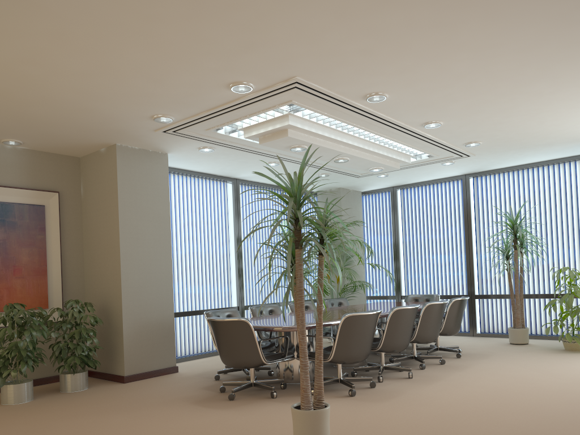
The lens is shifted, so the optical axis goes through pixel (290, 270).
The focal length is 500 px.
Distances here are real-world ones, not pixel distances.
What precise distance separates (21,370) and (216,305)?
11.8ft

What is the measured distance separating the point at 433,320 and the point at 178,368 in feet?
11.9

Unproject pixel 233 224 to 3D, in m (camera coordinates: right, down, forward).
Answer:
(-1.00, -0.81, 8.83)

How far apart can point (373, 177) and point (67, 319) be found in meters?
5.79

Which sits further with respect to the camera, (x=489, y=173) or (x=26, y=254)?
(x=489, y=173)

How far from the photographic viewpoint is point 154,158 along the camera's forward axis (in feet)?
22.3

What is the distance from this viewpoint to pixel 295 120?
5.62m

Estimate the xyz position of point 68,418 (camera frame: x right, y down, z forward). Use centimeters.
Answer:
(-209, 140, 472)

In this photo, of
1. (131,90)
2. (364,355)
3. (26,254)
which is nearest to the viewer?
(131,90)

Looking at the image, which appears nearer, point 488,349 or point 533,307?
point 488,349

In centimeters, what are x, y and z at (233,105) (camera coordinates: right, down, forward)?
(-58, -170, 514)

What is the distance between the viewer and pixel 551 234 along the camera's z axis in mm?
8575

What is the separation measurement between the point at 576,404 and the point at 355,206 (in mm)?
6727

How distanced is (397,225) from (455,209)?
1185 mm

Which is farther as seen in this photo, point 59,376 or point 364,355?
point 59,376

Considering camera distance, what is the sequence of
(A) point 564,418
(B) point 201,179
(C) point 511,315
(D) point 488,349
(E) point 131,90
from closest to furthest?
(A) point 564,418
(E) point 131,90
(D) point 488,349
(B) point 201,179
(C) point 511,315

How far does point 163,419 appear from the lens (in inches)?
179

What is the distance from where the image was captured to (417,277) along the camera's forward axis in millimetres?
10119

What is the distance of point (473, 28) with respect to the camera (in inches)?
147

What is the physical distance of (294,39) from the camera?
3798 millimetres

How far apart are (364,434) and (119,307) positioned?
3.80m

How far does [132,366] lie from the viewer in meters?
6.39

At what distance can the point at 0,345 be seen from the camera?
5.49 metres
